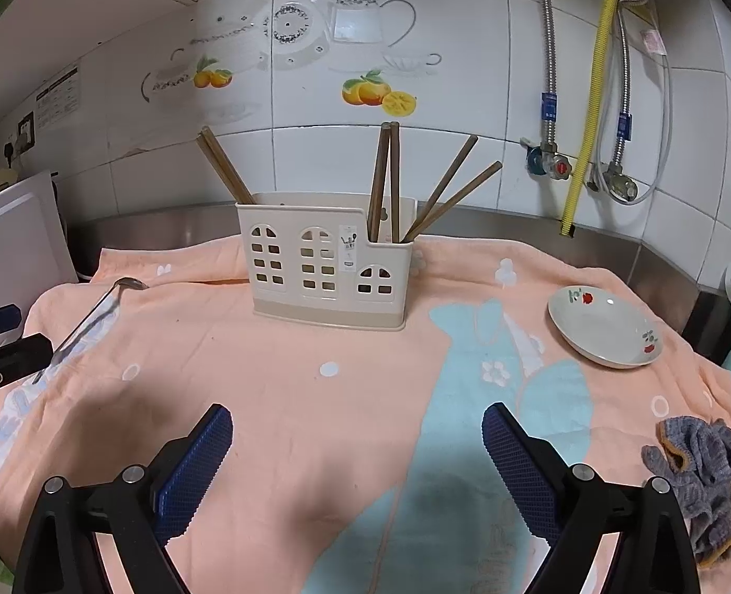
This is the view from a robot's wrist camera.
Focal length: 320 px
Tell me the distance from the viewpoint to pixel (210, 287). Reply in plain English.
The depth of pixel (210, 287) is 0.443 m.
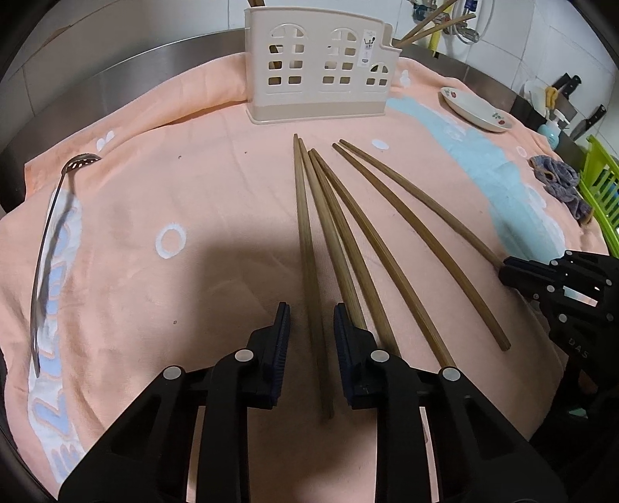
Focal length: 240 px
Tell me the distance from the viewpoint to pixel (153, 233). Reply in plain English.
The depth of pixel (153, 233) is 0.146 m.
